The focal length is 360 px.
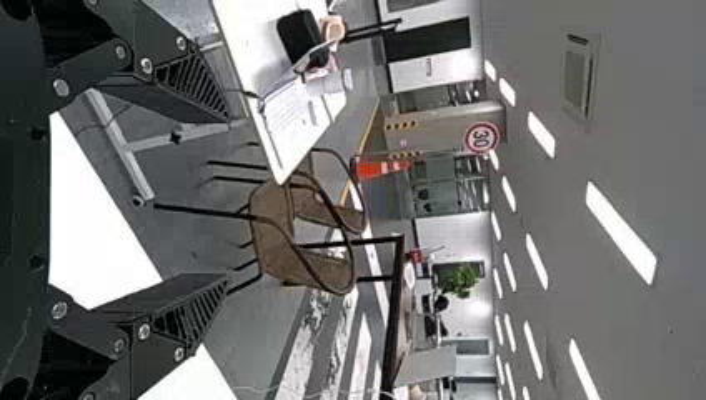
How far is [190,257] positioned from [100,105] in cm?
76.8

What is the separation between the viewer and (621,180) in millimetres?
3174

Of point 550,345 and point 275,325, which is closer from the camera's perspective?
point 275,325

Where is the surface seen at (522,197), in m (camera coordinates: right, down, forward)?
(3.303, -0.020, 7.043)

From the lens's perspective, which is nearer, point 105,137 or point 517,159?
point 105,137

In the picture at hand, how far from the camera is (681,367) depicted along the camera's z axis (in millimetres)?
2712

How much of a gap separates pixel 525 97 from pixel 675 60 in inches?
145.63

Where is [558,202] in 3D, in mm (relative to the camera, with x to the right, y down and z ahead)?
(2836, 55, 4956)

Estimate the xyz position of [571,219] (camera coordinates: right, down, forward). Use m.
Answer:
(2.759, 0.261, 4.522)

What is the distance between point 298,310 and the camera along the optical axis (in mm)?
2853

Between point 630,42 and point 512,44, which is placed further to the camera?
point 512,44

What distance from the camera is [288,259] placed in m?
1.794

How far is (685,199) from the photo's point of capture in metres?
2.402

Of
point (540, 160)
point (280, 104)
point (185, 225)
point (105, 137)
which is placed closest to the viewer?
point (280, 104)

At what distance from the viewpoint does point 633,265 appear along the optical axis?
3.147 meters

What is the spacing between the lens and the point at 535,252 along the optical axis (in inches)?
254.88

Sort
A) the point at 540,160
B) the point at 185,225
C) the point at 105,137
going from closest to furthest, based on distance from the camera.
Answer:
the point at 105,137 → the point at 185,225 → the point at 540,160

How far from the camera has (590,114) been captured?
3567 millimetres

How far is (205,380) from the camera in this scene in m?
0.660

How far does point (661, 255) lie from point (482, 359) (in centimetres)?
820.5

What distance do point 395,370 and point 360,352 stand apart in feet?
10.498

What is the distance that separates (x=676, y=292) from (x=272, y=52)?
3229 mm

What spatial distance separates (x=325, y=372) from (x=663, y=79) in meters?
3.457
